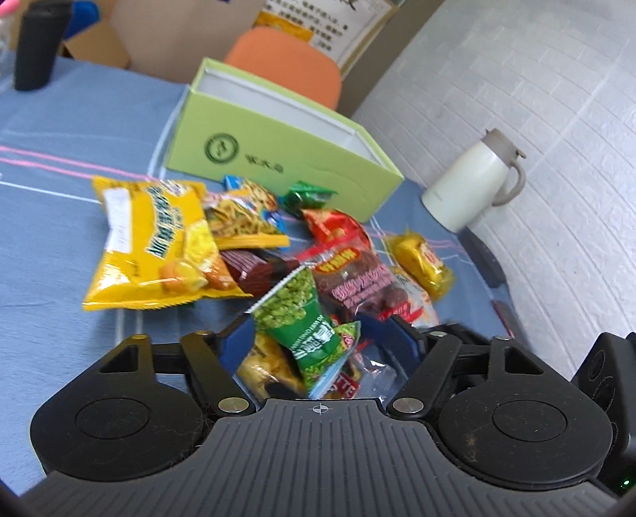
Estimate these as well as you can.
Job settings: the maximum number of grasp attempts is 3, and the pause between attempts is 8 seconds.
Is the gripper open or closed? The gripper is open.
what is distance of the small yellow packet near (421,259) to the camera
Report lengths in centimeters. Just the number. 38
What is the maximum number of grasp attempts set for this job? The maximum number of grasp attempts is 3.
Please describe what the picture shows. A black gripper reaches toward a pile of colorful snack packets on a blue cloth, with a light-green box and a cream jug behind them.
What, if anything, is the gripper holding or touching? Possibly some snack packets
